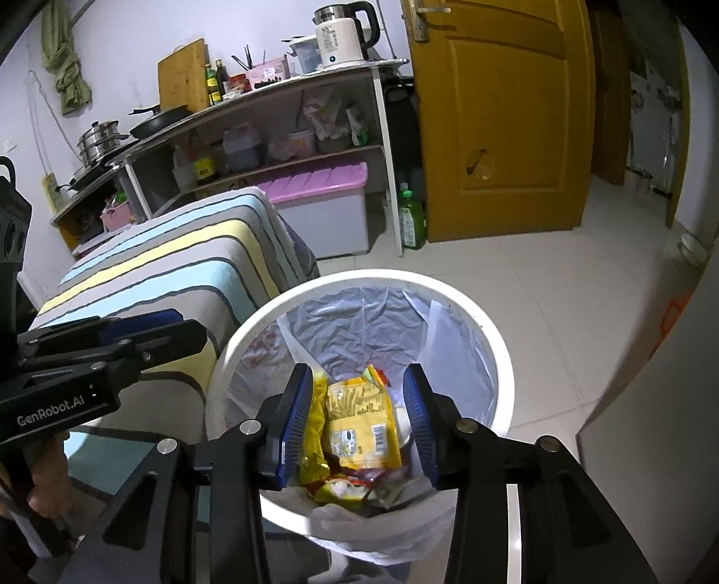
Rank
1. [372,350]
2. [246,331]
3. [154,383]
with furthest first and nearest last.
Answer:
[372,350] > [246,331] > [154,383]

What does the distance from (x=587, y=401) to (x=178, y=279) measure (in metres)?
0.908

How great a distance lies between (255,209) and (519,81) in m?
1.020

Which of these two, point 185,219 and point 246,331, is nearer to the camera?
point 246,331

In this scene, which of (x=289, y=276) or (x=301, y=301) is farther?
(x=289, y=276)

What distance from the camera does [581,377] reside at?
1.961 ft

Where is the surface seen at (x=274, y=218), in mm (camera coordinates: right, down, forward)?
(-155, -136, 495)

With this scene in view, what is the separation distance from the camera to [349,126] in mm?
1028

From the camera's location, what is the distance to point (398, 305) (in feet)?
0.968

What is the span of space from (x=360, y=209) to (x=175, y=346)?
0.954 meters

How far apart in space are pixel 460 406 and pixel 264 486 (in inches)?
8.74

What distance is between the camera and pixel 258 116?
42.86 inches

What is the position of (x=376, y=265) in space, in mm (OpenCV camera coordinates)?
(67, -100, 1099)

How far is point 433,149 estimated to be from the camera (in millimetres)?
896

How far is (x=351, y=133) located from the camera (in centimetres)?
104.9

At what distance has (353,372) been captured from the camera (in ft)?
1.205

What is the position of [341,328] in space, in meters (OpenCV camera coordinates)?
(-0.021, 0.041, 0.324)

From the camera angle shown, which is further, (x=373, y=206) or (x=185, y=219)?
(x=373, y=206)

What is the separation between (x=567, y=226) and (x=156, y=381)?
153.5 cm

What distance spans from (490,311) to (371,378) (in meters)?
0.694

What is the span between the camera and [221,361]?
22.3 cm

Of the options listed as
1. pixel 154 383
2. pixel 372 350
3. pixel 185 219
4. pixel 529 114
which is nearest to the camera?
pixel 154 383

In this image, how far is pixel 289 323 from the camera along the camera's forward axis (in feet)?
0.956
